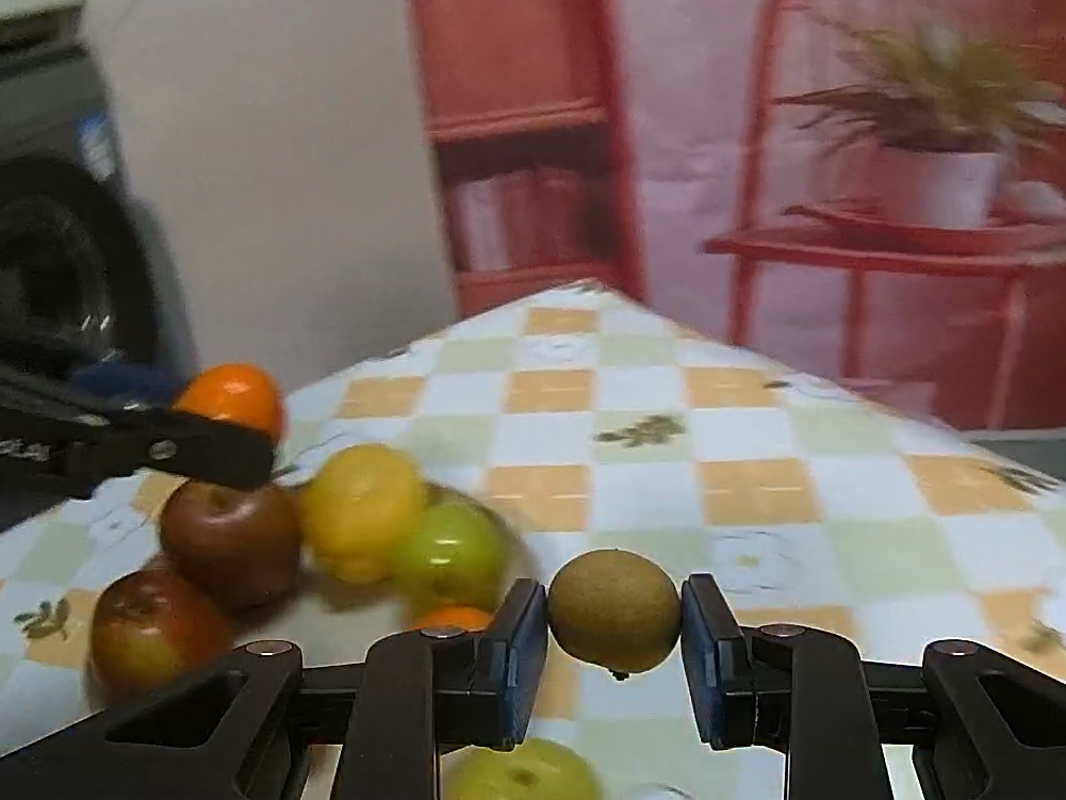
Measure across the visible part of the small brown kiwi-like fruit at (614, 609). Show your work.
True size ≈ 2.1 cm
Edge pixels: (590, 663), (640, 556)
Size in the image = √((640 - 590)² + (663 - 556)²) = 118 px
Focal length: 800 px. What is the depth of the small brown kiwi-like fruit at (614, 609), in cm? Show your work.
Depth = focal length · true size / size in the image = 800 · 2.1 / 118 = 14.2 cm
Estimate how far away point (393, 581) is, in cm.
33.6
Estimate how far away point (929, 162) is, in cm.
75.3
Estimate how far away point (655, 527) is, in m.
0.366
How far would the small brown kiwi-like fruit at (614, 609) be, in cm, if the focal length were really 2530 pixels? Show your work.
Depth = focal length · true size / size in the image = 2530 · 2.1 / 118 = 45.0 cm
